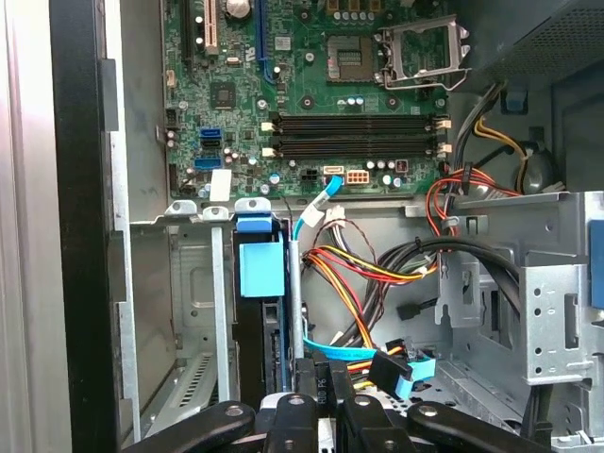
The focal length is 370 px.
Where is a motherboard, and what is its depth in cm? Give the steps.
Position in the image: (277, 101)
Endpoints: (165, 99), (446, 99)
Apparent size = 446 - 165 = 281 px
True size ≈ 24.2 cm
Distance from the camera = focal length * true size / apparent size = 370 * 24.2 / 281 = 31.9 cm
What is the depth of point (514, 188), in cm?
32.2
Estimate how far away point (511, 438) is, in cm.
9.3
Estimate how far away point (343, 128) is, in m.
0.32
